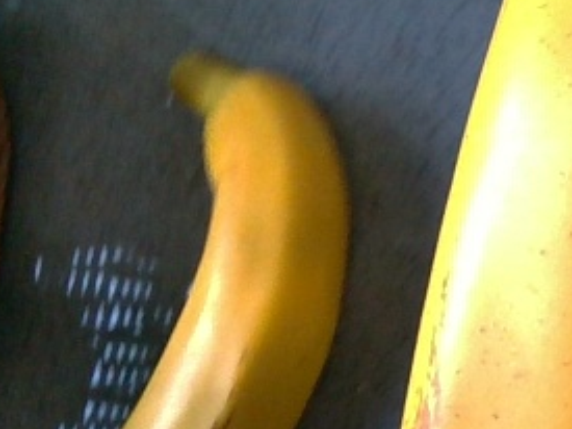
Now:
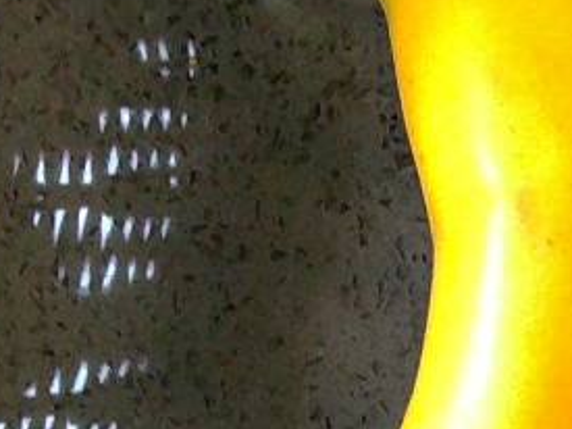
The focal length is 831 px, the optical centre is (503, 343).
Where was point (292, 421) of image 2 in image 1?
hidden
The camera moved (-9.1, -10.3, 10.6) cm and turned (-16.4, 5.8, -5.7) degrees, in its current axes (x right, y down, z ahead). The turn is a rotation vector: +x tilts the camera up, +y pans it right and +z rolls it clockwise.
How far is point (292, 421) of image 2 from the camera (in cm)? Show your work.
Same point in image 1: hidden, so can't triangulate
Depth by eye ≈ 13.6 cm
